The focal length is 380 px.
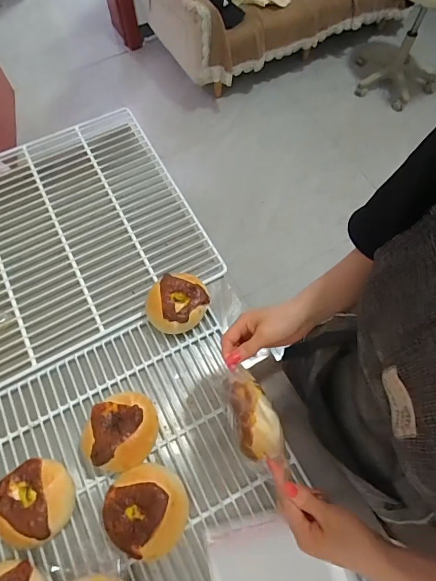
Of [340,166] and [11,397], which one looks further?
[340,166]

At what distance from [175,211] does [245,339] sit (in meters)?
0.357

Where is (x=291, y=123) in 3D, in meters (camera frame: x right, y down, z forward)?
(0.326, -0.745, 1.638)

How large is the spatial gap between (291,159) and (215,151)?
343 mm

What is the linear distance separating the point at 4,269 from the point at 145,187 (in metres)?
0.304

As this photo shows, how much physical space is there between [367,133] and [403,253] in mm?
1537

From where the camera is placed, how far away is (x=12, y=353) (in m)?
0.636

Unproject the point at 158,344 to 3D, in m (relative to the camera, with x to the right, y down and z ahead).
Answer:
(-0.100, 0.089, 0.644)

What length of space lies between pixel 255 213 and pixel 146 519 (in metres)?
1.261

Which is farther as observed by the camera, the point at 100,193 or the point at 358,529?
the point at 100,193

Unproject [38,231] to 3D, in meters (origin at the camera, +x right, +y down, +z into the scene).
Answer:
(-0.345, -0.116, 0.716)

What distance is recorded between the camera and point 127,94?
1.814 metres

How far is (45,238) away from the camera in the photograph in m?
0.710

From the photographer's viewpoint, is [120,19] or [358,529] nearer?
[358,529]

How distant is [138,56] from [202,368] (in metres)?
1.781

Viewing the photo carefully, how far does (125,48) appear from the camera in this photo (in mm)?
1872

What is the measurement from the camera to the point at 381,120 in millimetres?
1618

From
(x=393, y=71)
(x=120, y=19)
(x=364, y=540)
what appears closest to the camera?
(x=364, y=540)

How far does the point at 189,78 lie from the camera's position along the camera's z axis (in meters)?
1.698

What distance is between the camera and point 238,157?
64.23 inches

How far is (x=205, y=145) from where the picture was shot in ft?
5.288

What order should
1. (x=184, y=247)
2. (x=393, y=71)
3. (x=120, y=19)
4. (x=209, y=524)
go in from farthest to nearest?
(x=120, y=19) → (x=393, y=71) → (x=184, y=247) → (x=209, y=524)

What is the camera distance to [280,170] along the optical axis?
64.77 inches
